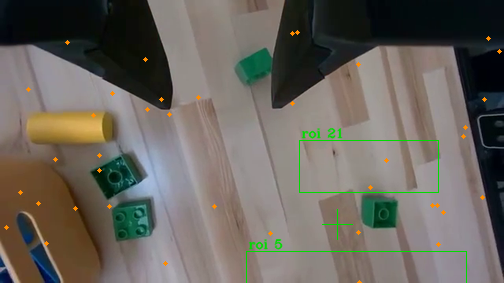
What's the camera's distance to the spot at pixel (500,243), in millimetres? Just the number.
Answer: 347
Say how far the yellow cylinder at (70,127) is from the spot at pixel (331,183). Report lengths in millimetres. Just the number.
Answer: 274
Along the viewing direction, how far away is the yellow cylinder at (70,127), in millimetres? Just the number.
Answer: 225
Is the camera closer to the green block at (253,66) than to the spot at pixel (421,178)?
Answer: Yep
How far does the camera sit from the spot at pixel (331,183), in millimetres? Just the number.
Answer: 300
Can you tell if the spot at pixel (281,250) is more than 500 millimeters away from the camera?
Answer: Nope
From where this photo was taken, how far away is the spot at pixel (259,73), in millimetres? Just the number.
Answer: 250
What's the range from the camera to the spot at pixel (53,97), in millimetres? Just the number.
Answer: 244
